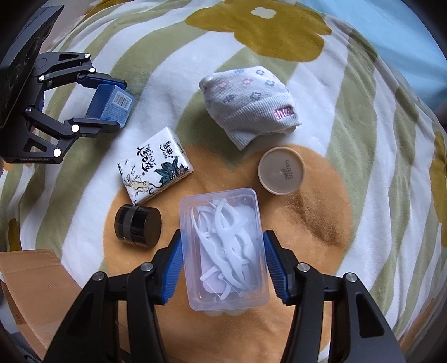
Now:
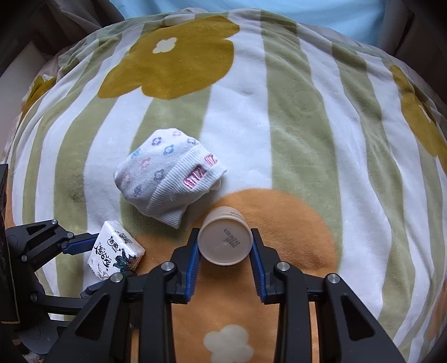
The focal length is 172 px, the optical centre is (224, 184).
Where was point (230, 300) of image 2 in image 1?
hidden
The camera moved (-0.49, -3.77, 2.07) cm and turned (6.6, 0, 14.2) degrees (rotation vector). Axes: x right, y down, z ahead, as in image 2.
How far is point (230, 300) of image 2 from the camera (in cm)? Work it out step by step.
Same point in image 1: hidden, so can't triangulate
Estimated depth ≈ 12.5 cm
